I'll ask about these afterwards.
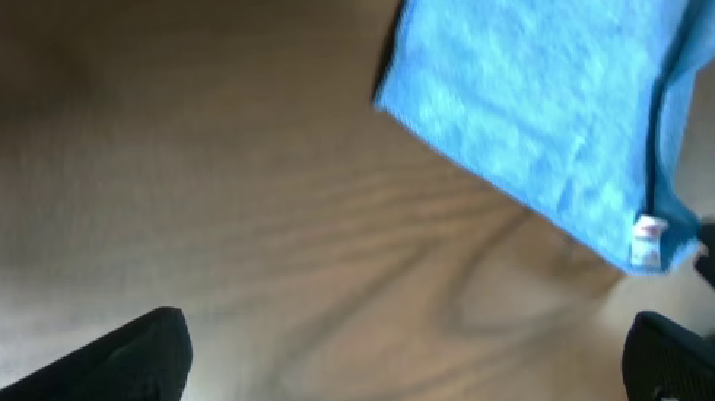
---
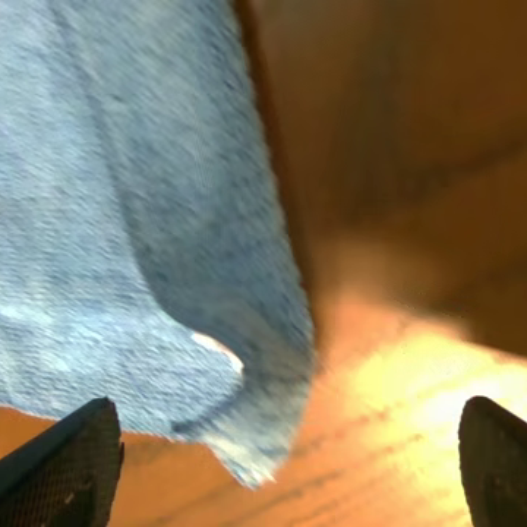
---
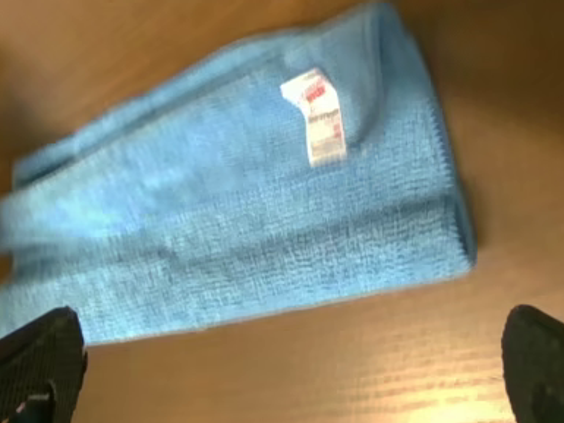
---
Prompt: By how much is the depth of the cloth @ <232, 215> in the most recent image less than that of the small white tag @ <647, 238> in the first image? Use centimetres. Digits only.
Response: 11.4

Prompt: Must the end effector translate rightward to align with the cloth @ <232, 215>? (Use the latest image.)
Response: no

